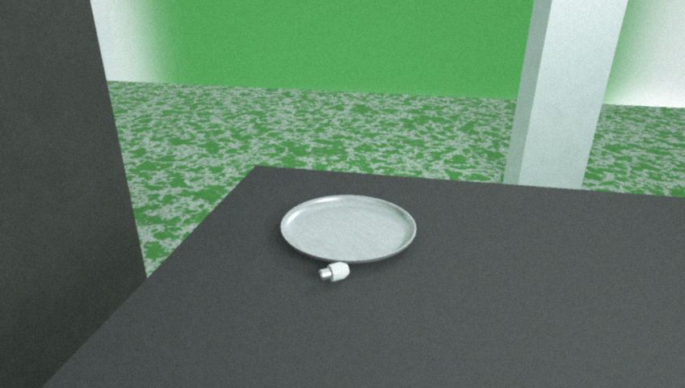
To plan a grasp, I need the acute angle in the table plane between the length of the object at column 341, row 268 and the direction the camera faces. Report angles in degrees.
65°
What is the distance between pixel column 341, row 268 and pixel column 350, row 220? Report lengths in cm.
15 cm
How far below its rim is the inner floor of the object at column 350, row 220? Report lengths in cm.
1 cm
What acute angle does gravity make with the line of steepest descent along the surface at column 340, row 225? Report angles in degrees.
90°
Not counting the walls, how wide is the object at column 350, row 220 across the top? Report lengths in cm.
18 cm
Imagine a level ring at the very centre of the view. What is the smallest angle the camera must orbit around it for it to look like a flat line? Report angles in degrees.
25°
